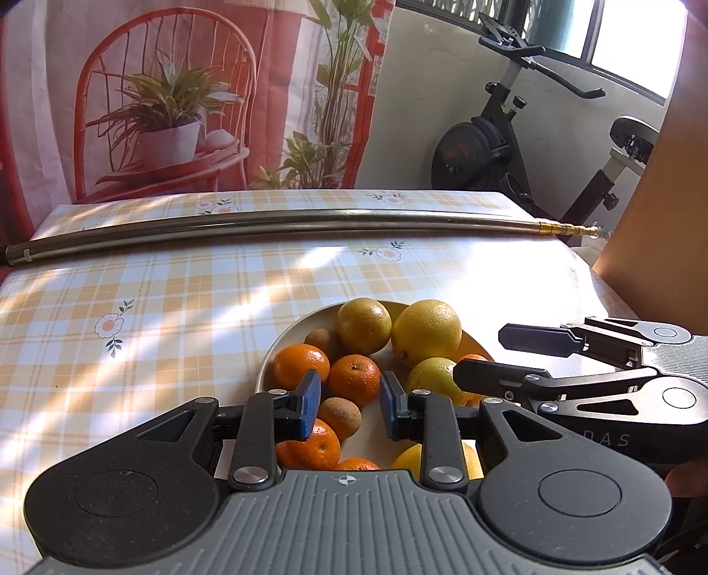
1. Not the pixel distance, the real one: how far is the printed curtain at [177, 97] from the exercise bike at [500, 146]?
1. 406.3 cm
2. 785.6 cm
3. 210.1 cm
4. 108.6 cm
4
2. Guess how far the printed curtain at [177, 97] is from the lens.
1. 81.9 cm
2. 48.5 cm
2
3. which one is more distant the exercise bike at [500, 146] or the cream plate at [283, 341]
1. the cream plate
2. the exercise bike
2
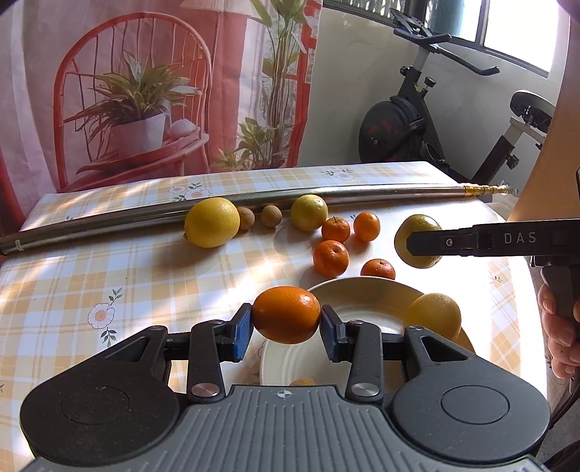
4. Not the pixel distance, the real one: how far is the exercise bike at [428, 123] from the spot at [428, 122]?
0.5 cm
5. Guess how far the long metal pole at [254, 205] is from the lens.
1. 13.3 cm
2. 21.3 cm
3. 34.3 cm
4. 8.3 cm
3
6. which one is more distant the exercise bike at [428, 123] or the yellow citrus at [309, 212]
1. the yellow citrus
2. the exercise bike
2
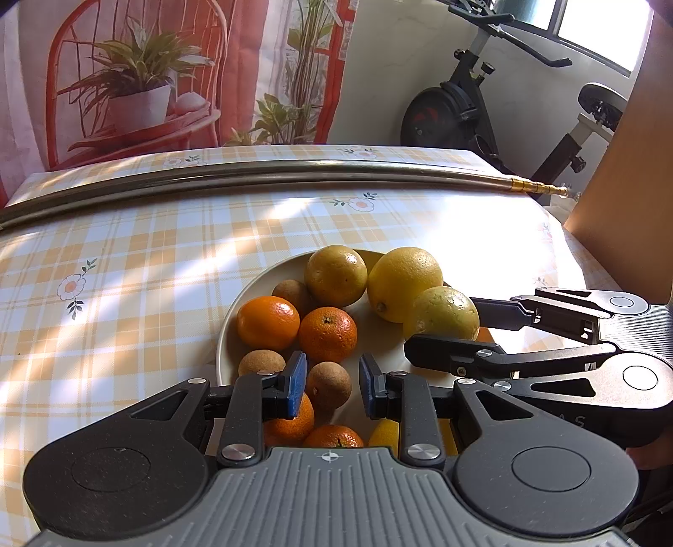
7. Not the pixel distance, the real one: how far is the checked bench at [126, 261] from the plate at [232, 335]?
1. 35.4 cm
2. 14.3 cm
3. 22.5 cm
4. 55.8 cm
2
8. Guess how far the long metal pole at [253, 177] is from the lens.
1. 23.8 cm
2. 33.6 cm
3. 16.8 cm
4. 47.5 cm
2
9. which one is more distant the checked bench at [126, 261] or the mandarins at [327, 335]
1. the mandarins
2. the checked bench
2
